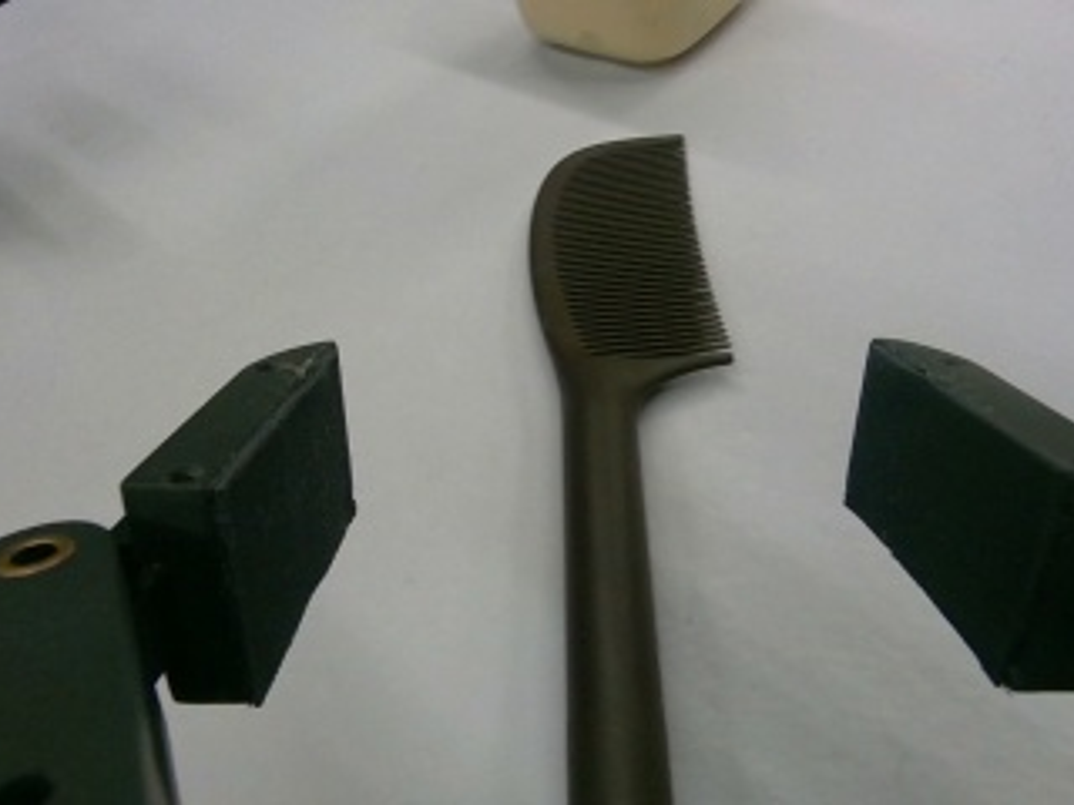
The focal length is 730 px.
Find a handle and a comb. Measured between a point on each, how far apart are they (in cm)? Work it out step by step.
Handle: pixel (615, 702), depth ~ 13.3 cm
Comb: pixel (625, 310), depth ~ 20.1 cm
Difference in the image plane ~ 8.1 cm
Depth difference = 20.1 - 13.3 = 6.8 cm
Straight-line distance = sqrt(difference in the image plane**2 + depth difference**2) = sqrt(8.1**2 + 6.8**2) = 10.6 cm
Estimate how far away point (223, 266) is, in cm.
26.3
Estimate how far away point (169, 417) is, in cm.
22.4
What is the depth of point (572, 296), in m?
0.207
